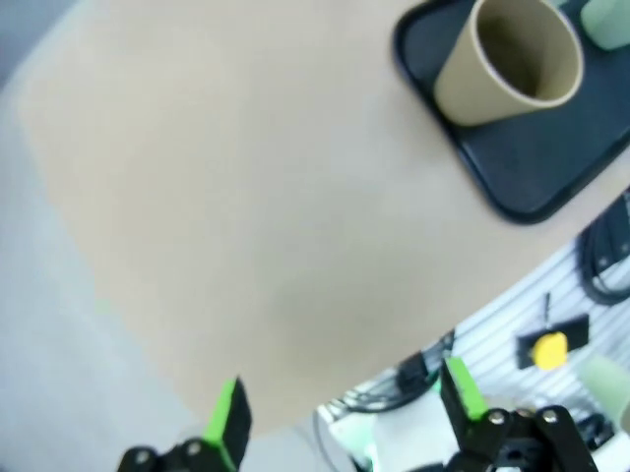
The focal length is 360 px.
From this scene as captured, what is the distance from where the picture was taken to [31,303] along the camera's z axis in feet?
3.30

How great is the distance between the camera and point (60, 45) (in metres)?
0.35

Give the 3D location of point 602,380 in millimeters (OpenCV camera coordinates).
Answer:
(492, 238, 436)

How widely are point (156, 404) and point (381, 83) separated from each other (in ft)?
3.72

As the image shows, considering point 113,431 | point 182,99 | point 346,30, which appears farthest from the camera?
point 113,431

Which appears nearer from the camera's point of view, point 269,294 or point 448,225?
point 448,225

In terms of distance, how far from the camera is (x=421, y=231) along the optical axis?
0.35 meters

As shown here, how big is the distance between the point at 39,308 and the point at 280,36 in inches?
49.22

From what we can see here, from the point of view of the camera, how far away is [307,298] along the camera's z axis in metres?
0.38

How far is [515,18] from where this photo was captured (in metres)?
0.19

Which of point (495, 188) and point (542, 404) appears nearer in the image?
point (495, 188)

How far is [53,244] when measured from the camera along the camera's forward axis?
0.94 m

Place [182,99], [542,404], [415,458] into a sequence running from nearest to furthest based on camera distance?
1. [182,99]
2. [415,458]
3. [542,404]

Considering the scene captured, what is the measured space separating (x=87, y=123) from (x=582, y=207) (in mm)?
600

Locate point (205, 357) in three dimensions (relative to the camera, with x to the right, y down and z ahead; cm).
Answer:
(-13.4, 14.1, 40.6)

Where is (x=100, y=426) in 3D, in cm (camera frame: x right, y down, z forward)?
(-82.5, 71.1, 107.1)

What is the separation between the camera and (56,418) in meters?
1.11

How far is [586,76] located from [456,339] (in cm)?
42.0

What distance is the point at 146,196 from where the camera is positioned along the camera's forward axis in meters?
0.38

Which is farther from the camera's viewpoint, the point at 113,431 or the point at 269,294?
the point at 113,431

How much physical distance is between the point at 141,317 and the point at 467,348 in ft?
1.57

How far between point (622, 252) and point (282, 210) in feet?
1.87

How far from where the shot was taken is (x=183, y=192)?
0.37 m
